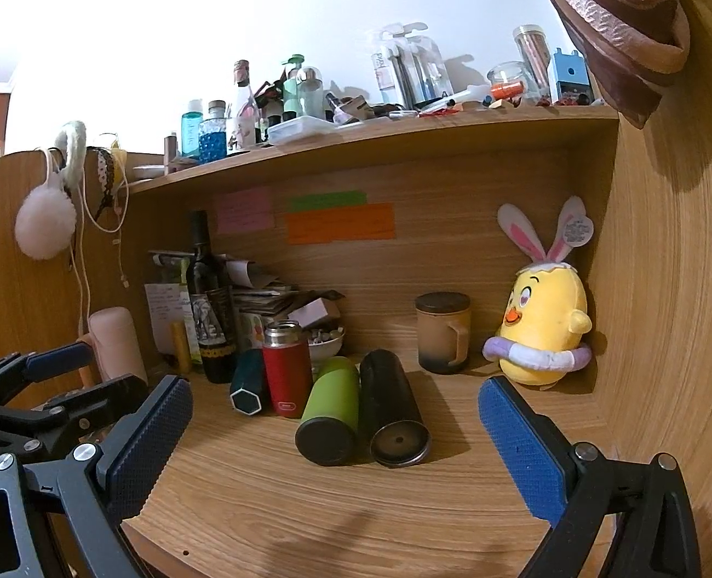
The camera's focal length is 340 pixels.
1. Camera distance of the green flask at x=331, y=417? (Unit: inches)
12.9 in.
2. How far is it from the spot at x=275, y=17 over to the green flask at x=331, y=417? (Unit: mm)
788 mm.
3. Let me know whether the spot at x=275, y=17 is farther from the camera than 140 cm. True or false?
False.
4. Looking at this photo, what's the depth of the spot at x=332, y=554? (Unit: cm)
21.4 cm.
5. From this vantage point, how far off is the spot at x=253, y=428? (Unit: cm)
41.1 cm.
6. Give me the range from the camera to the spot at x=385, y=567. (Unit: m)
0.197 m.
